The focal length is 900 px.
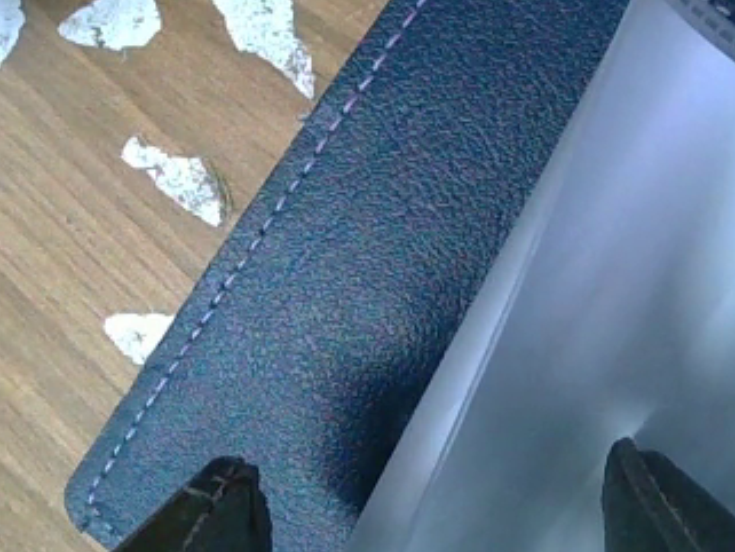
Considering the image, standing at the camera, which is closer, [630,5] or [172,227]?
[630,5]

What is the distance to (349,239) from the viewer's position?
0.351 feet

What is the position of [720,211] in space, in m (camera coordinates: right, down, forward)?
(0.035, -0.006, 0.087)

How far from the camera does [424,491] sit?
10.0 cm

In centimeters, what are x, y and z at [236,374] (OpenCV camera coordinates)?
(-1.6, 1.2, 11.5)

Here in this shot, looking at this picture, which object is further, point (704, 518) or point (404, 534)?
point (404, 534)

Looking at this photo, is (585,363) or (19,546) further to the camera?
(19,546)

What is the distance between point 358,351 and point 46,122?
6.2cm

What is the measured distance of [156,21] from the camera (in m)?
0.124

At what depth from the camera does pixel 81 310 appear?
0.134m

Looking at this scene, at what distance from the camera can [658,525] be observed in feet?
0.255

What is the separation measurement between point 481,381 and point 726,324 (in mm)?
27

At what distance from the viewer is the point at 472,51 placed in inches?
3.87

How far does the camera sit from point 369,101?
10.4 centimetres

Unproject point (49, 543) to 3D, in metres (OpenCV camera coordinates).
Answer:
(-0.047, 0.039, 0.140)

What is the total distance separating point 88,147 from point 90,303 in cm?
2.2

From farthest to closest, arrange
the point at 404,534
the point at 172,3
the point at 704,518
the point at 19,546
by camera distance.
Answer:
1. the point at 19,546
2. the point at 172,3
3. the point at 404,534
4. the point at 704,518

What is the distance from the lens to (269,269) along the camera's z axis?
4.40 inches

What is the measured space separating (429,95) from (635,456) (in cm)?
4.5

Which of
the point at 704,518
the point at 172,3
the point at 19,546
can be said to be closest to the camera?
the point at 704,518

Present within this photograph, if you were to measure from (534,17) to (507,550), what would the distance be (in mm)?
58

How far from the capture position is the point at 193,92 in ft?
0.400

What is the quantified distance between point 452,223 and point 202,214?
1.50 inches
